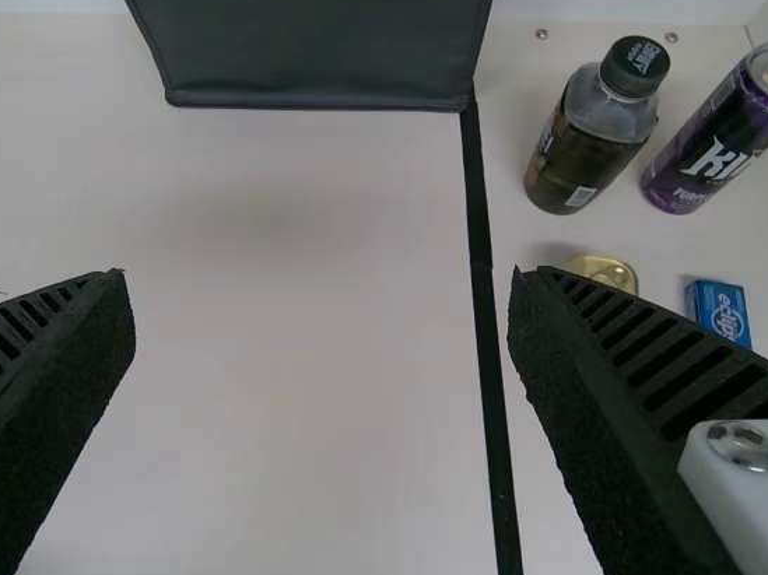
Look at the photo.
Which way, left or right, should the view swing so the shot moves off the black strip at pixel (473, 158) and onto the bottle at pixel (603, 119)?
(a) right (b) left
a

If some code reports x(the black strip) > x(the bottle at pixel (603, 119)) for this photo, which way across the image, left or right, does its x-axis run?
(a) right (b) left
b

